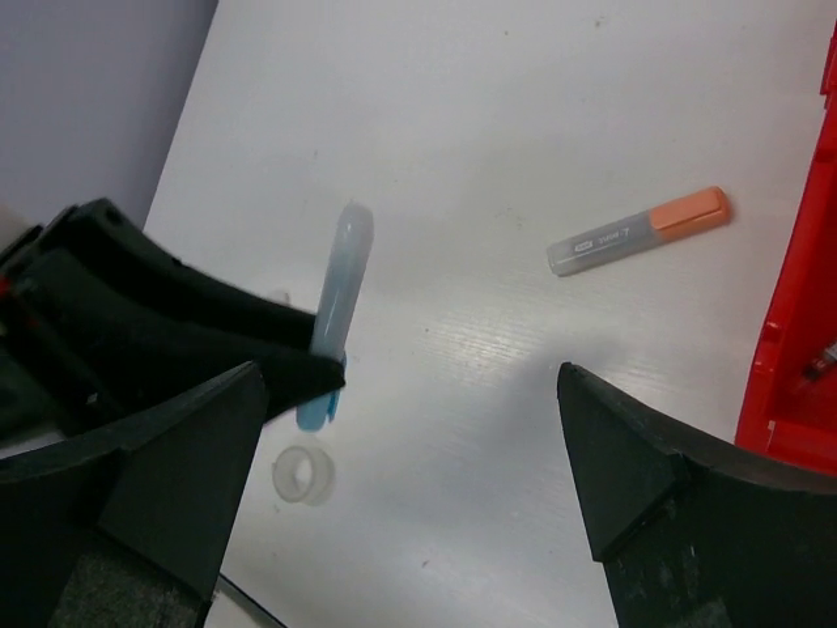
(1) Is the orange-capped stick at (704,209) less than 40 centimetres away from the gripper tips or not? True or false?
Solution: true
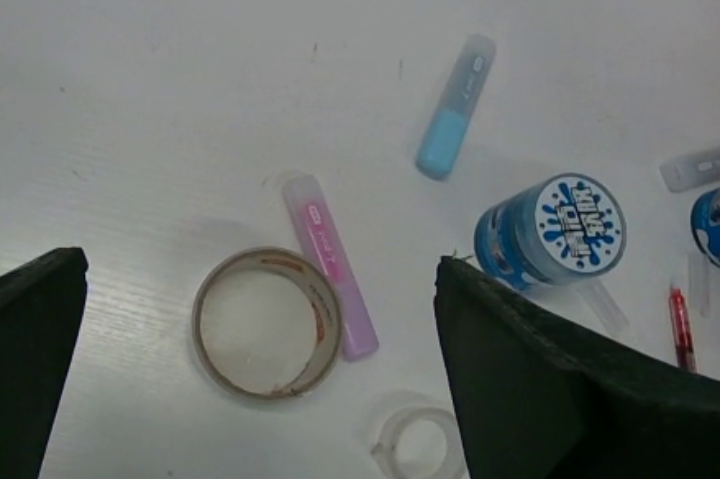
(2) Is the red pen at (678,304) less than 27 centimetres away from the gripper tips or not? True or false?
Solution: false
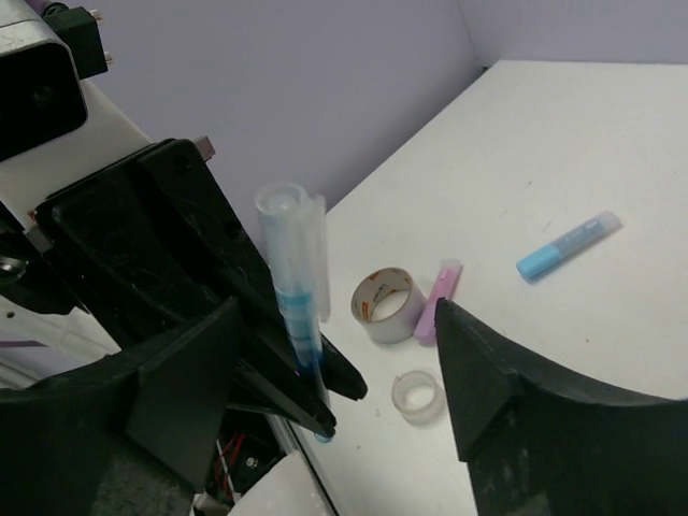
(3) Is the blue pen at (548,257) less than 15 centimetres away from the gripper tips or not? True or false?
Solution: false
